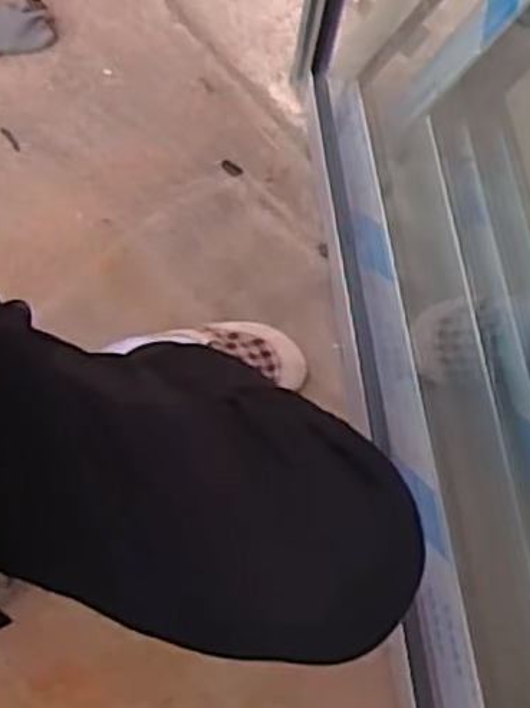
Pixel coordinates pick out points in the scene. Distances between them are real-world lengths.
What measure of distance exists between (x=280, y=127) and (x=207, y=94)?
0.311 feet

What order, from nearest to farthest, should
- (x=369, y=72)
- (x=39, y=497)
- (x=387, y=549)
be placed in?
1. (x=387, y=549)
2. (x=39, y=497)
3. (x=369, y=72)

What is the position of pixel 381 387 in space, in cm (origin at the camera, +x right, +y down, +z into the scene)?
(11.8, 3.2, 93.8)

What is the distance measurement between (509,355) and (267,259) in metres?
0.274

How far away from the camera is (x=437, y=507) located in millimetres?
885

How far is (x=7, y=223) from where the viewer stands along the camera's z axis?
104.4cm

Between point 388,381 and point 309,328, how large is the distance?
10.5cm

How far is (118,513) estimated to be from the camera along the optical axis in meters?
0.554

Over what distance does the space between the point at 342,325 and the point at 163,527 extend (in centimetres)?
47.0

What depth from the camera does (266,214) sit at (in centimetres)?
101.7

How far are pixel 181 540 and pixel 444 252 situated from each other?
54.3 centimetres

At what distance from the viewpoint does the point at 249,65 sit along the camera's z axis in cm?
107.5

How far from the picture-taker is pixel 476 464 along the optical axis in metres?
0.928

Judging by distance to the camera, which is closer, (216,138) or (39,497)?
(39,497)

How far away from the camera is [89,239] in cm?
102.7

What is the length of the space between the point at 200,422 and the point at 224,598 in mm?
100

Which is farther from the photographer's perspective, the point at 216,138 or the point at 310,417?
the point at 216,138

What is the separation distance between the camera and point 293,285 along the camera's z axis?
0.990 metres

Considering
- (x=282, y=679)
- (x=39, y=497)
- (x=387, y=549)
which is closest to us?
(x=387, y=549)

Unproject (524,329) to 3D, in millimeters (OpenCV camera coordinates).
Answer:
(262, -25, 921)

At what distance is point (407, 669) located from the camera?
0.900 metres

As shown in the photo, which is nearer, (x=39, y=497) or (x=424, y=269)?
(x=39, y=497)

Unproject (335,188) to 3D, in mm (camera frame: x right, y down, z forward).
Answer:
(77, -180, 996)
